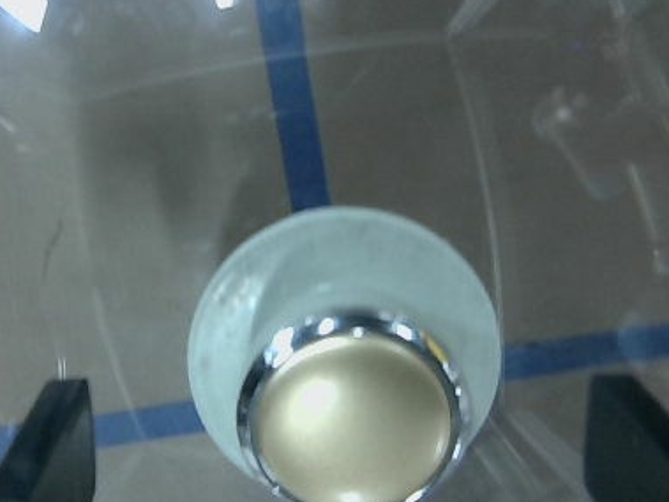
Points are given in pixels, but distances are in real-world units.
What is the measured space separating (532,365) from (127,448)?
0.116 m

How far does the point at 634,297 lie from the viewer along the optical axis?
0.752 ft

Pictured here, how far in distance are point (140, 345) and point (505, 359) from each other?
10.1 centimetres

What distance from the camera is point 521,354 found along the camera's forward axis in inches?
9.17

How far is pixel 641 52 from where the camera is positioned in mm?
209

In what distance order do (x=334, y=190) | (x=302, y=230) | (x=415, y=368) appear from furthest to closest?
(x=334, y=190)
(x=302, y=230)
(x=415, y=368)

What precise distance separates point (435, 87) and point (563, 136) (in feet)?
0.118

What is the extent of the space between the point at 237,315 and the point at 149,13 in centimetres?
8.0

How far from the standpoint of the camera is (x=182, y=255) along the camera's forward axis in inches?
8.66

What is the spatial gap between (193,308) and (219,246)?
0.063 ft

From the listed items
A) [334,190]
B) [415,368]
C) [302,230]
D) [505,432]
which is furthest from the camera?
[505,432]

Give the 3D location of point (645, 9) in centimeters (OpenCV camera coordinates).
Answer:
(7.7, -6.0, 20.6)

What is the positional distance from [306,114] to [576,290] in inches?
3.43

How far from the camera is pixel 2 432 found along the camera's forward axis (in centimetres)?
23.3

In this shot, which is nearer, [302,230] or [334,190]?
[302,230]

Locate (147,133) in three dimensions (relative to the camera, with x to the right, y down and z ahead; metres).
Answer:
(-0.048, -0.030, 0.209)

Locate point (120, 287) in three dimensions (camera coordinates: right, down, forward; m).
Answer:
(-0.058, 0.010, 0.222)

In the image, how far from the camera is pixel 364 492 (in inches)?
6.54

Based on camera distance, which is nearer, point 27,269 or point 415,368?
point 415,368

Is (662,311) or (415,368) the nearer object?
(415,368)

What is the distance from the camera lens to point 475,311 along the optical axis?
190 mm

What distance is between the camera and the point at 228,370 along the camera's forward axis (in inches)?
6.87

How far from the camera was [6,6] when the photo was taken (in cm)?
19.8
